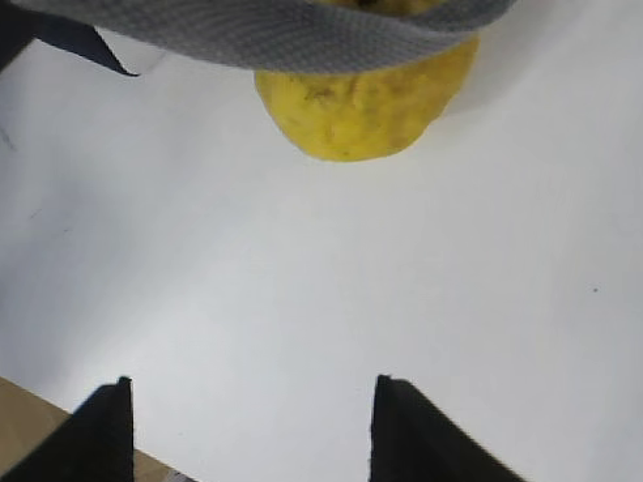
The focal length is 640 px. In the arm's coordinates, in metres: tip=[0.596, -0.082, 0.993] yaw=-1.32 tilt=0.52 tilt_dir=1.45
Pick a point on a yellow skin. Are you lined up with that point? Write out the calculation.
Yellow skin: at (371, 114)
Where the gripper would land: (434, 260)
Gap right in the picture ≈ -0.014 m
Gap up in the picture ≈ 0.058 m
Picture right, in the arm's axes = (cos(yaw), sin(yaw)) = (cos(-1.32), sin(-1.32)) = (0.248, -0.969)
Picture up, in the arm's axes = (-sin(yaw), cos(yaw)) = (0.969, 0.248)
Move = gap right × picture right + gap up × picture up = -0.014 × (0.248, -0.969) + 0.058 × (0.969, 0.248) = (0.053, 0.028) m
Goal = tip + move = (0.596, -0.082) + (0.053, 0.028) = (0.649, -0.054) m
Length of the move = √(0.053² + 0.028²) = 0.060 m
Lined up (within 0.02 m)? 0.060 ≥ 0.02, so no
